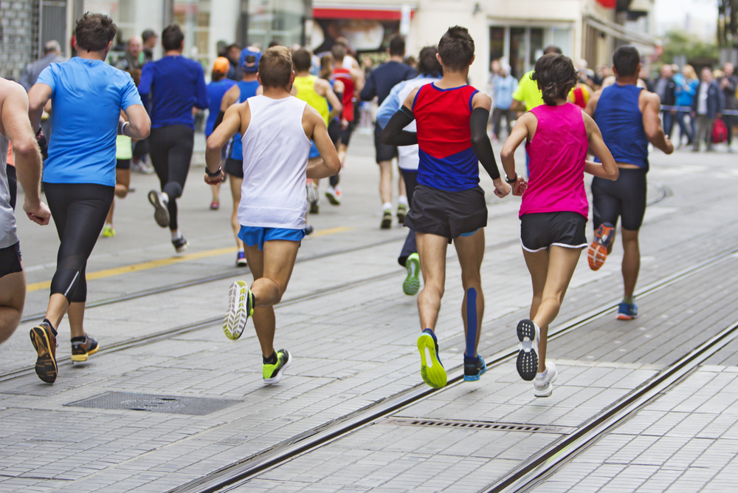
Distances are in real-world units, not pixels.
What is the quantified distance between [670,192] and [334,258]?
569 inches

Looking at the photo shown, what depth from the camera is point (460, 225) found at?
451 inches

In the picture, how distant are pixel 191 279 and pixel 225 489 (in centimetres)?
1024

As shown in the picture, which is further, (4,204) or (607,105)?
(607,105)

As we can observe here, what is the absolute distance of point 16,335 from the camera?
1440 centimetres

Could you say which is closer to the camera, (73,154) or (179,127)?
(73,154)

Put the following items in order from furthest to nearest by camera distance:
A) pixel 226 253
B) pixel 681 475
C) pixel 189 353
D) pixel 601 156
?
pixel 226 253
pixel 189 353
pixel 601 156
pixel 681 475

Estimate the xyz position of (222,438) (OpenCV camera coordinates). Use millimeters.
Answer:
(-674, 883, 9953)

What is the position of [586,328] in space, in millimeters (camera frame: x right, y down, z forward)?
(1506, 568, 14984)

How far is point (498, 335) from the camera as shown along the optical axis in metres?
14.5

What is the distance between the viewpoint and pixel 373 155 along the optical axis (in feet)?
151

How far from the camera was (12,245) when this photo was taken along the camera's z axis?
10406 millimetres

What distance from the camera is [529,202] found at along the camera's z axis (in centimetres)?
1145

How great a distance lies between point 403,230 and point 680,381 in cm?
1312

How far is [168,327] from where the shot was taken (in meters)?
15.0

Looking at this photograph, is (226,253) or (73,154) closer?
(73,154)

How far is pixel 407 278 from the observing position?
657 inches

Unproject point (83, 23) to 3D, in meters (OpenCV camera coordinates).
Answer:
(-1.62, -1.27, 12.29)

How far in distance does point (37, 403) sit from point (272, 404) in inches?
47.9

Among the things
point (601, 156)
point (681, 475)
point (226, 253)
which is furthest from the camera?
point (226, 253)

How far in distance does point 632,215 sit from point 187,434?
6143mm

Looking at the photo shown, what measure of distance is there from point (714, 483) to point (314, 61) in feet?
106

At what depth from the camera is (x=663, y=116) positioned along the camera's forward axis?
193 ft
